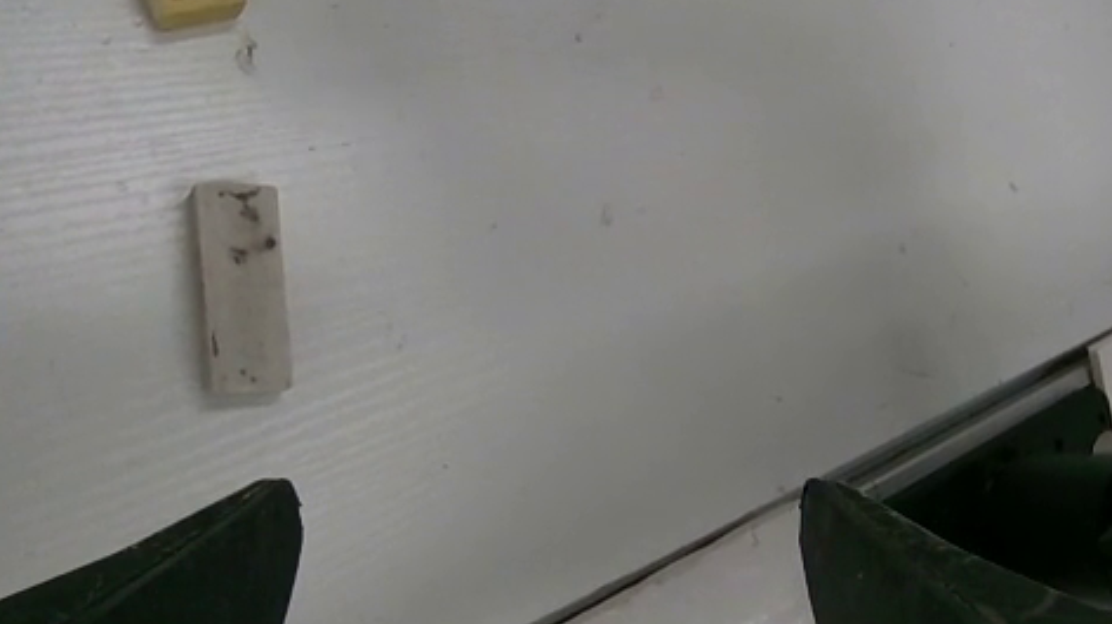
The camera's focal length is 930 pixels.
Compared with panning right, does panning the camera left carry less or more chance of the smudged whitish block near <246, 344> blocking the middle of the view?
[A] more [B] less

A

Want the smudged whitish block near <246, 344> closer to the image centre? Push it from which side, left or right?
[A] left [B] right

A

